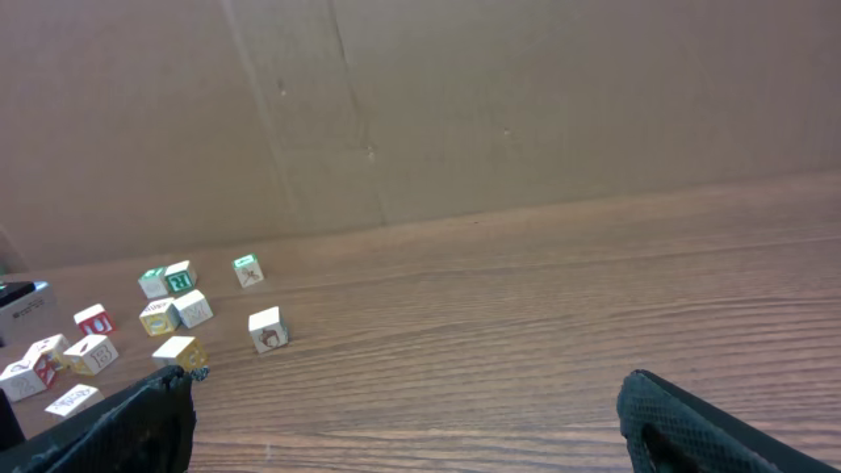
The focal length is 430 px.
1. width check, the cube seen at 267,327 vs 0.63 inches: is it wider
yes
